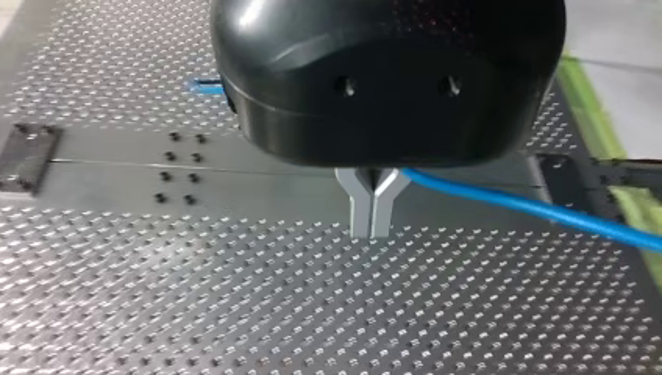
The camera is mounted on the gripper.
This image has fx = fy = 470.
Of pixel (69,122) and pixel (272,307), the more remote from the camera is pixel (69,122).
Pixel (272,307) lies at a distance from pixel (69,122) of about 0.339 meters.
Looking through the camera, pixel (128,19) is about 0.688 meters away.
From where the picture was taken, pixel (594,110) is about 0.679 meters away.
